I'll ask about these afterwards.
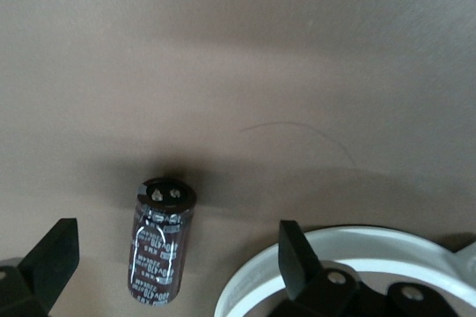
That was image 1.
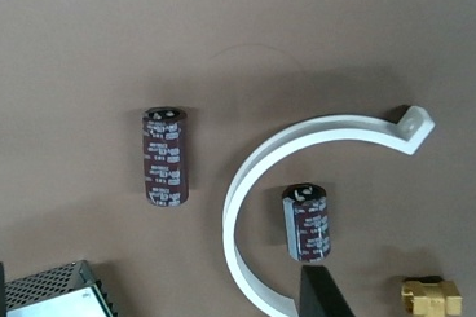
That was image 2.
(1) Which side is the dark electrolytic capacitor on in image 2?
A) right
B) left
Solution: B)
